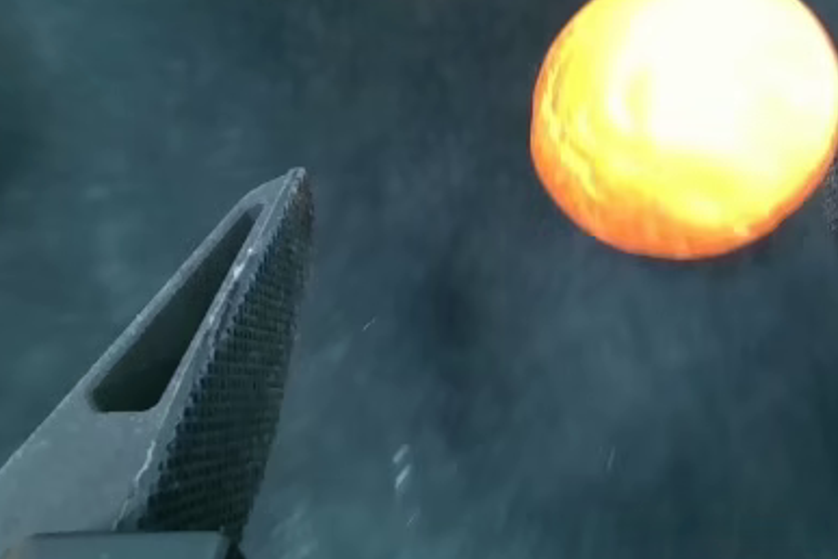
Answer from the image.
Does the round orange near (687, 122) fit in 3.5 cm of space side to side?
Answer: nope
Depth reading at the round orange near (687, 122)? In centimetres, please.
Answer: Depth: 15.3 cm.
